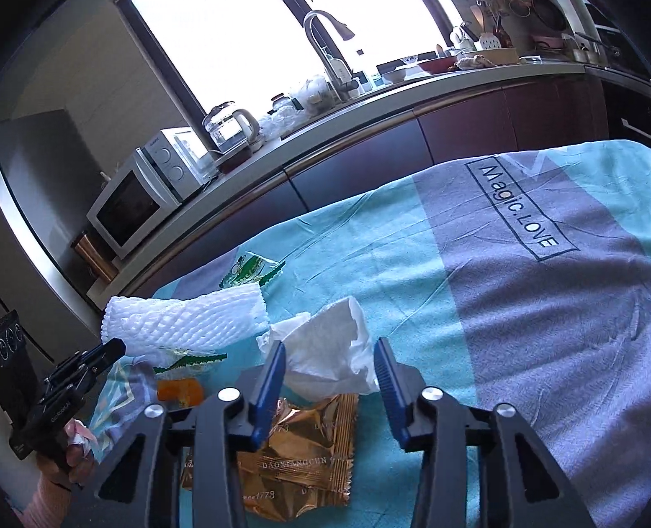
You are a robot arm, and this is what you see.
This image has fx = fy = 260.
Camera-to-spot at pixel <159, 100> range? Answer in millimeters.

776mm.

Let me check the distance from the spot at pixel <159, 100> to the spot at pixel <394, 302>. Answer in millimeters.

1232mm.

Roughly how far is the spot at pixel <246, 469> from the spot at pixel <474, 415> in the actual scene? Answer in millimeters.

104mm.

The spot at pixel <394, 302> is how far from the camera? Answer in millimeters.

167mm.

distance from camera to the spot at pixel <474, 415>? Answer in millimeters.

65mm.

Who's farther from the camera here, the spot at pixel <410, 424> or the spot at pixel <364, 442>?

The spot at pixel <364, 442>.

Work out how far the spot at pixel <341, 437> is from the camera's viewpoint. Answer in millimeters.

105mm.

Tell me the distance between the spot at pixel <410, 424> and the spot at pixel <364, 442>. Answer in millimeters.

59mm.

